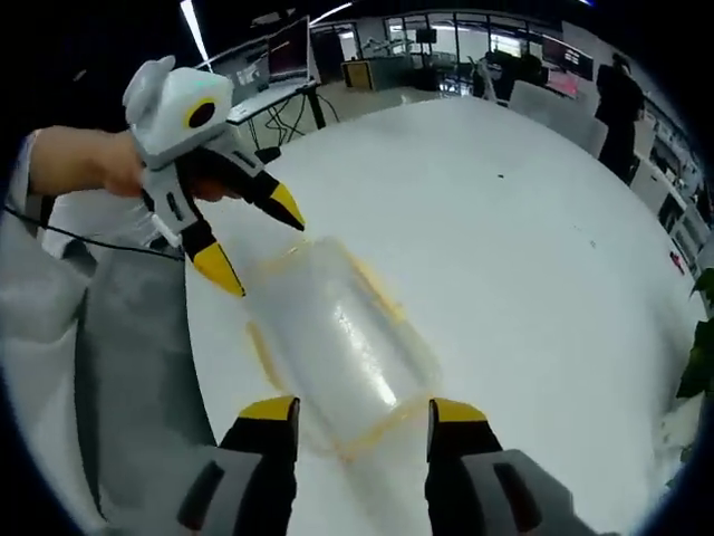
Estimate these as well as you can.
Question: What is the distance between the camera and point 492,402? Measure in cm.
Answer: Point 492,402 sits about 18.0 centimetres away.

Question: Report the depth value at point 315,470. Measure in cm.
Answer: Its depth is about 17.1 centimetres.

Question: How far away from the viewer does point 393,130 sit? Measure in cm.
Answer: The depth is 50.4 centimetres.

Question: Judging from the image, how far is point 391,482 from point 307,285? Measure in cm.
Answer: Looks like 24.0 centimetres.

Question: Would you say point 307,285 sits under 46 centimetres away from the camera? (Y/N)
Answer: Y.

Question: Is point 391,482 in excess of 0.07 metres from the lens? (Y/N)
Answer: Y.

